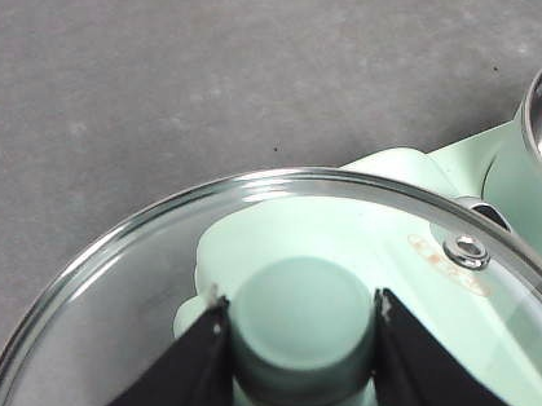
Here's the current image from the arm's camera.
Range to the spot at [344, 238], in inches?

6.7 inches.

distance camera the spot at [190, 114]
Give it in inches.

19.7 inches.

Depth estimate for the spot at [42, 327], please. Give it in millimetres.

155 millimetres.

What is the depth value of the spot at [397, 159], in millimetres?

368 millimetres.

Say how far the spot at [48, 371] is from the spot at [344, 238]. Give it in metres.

0.085 metres.

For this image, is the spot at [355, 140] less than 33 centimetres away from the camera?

No.

